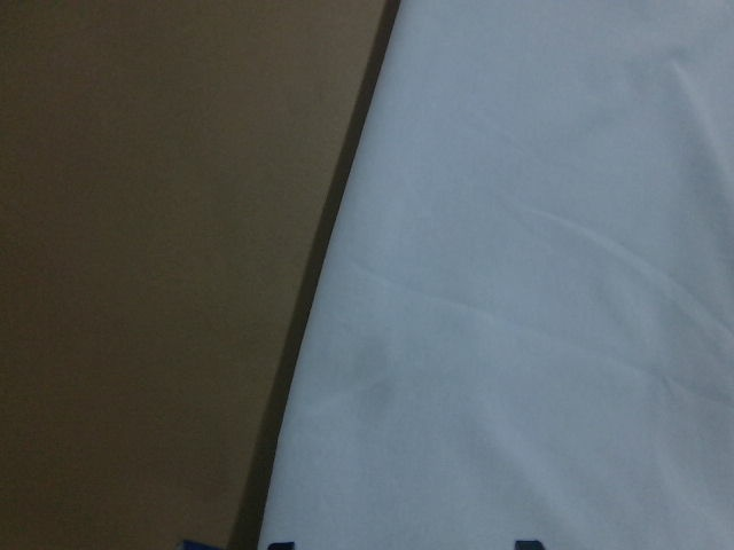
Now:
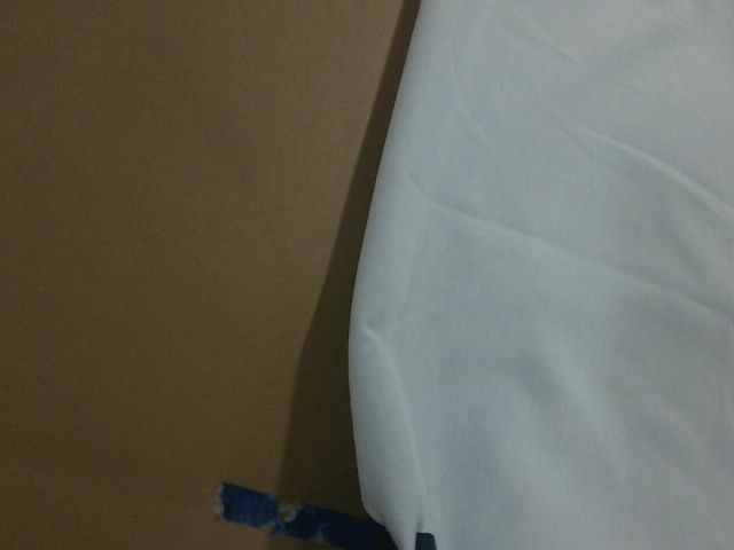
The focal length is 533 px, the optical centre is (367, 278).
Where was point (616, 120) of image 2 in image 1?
[556, 198]
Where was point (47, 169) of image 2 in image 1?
[23, 262]
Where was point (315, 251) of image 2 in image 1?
[271, 329]
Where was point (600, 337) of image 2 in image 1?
[537, 400]
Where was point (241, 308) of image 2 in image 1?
[200, 385]
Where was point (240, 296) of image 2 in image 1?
[199, 373]
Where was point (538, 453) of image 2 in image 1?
[476, 510]
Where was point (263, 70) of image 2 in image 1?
[225, 164]
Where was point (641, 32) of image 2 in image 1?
[581, 115]
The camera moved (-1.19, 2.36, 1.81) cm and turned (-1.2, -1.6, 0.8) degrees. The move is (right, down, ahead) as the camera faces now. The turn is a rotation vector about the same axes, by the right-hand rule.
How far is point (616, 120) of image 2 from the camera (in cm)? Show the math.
In image 1: (556, 198)
Lens distortion: small
With the camera's turn undone = (556, 198) rotated by (1.2, 1.6, -0.8) degrees = (572, 183)
Shift in y = 183 − 120 = 63 px
Pixels from centre = 183 − 278 = -95 px
Depth = (focal length × move down − pixels from centre × move ahead) ÷ shift = (533 × 2.36 − (-95) × 1.81) ÷ 63 = (1257.88 − (-171.95)) ÷ 63 = 1429.83 ÷ 63 = 22.7 cm
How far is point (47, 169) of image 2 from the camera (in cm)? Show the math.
In image 1: (23, 262)
Lens distortion: small
With the camera's turn undone = (23, 262) rotated by (1.2, 1.6, -0.8) degrees = (43, 256)
Shift in y = 256 − 169 = 87 px
Pixels from centre = 256 − 278 = -22 px
Depth = (focal length × move down − pixels from centre × move ahead) ÷ shift = (533 × 2.36 − (-22) × 1.81) ÷ 87 = (1257.88 − (-39.82)) ÷ 87 = 1297.7 ÷ 87 = 14.9 cm
